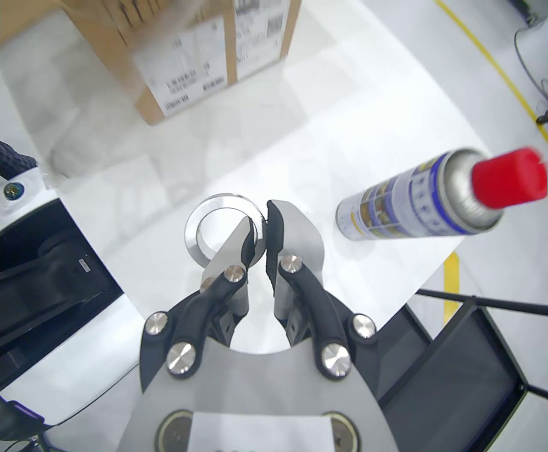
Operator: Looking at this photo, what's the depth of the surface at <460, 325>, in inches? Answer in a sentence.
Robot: The estimated depth of the surface at <460, 325> from the camera is 19.4in.
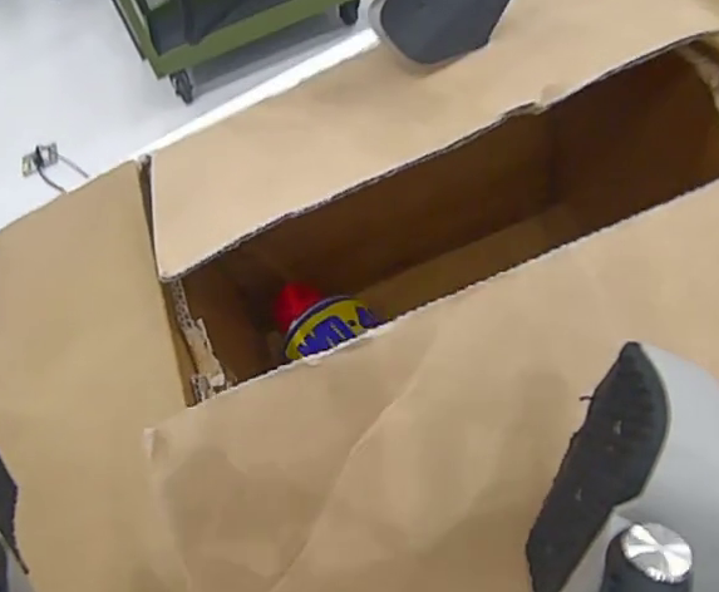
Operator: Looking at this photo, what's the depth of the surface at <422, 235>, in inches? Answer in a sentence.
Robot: The estimated depth of the surface at <422, 235> from the camera is 15.7in.
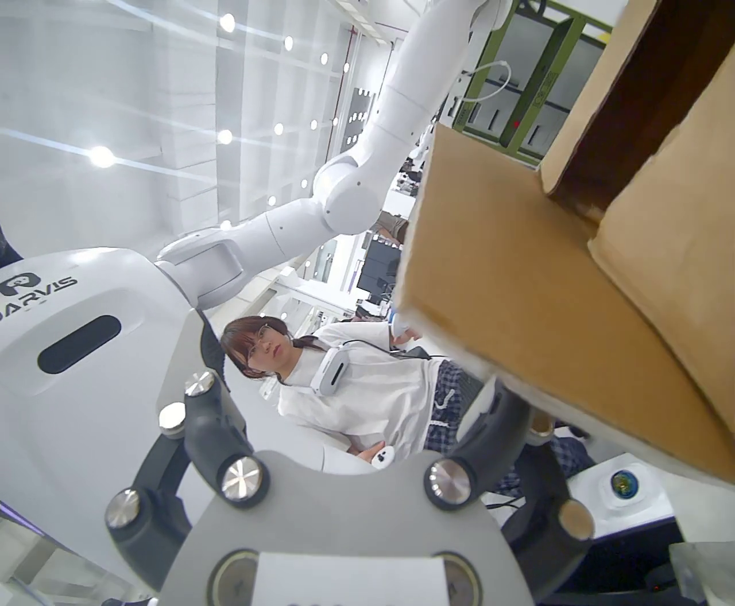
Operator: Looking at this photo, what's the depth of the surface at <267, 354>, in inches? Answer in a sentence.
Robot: The estimated depth of the surface at <267, 354> from the camera is 36.2in.
